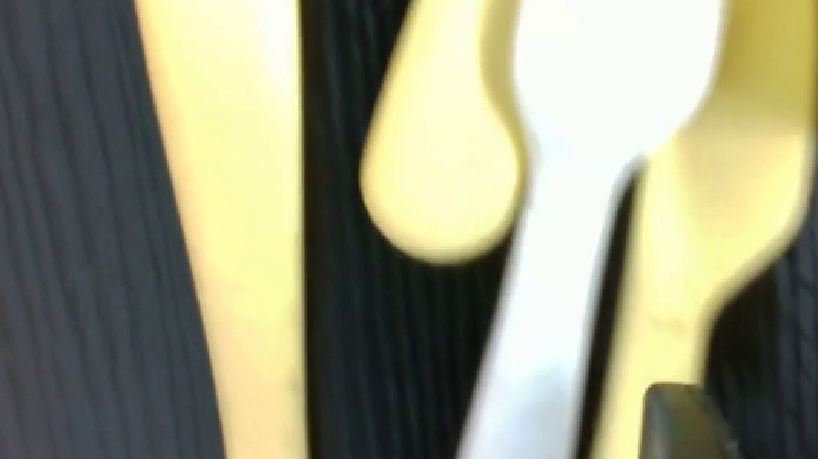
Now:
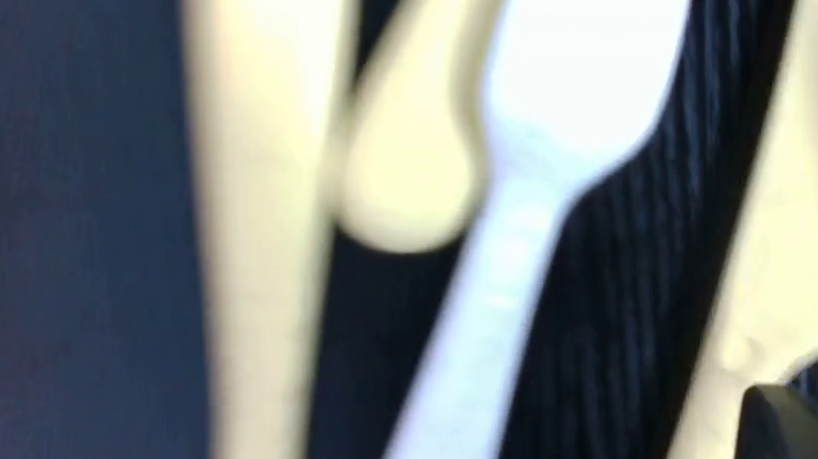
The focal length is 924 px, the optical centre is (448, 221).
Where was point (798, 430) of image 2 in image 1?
on the gripper
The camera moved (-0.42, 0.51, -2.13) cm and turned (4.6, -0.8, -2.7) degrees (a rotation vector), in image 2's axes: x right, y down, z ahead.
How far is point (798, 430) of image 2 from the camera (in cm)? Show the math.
Match in image 1: it moves with the camera, so can't triangulate
Depth by eye ≈ 9.6 cm
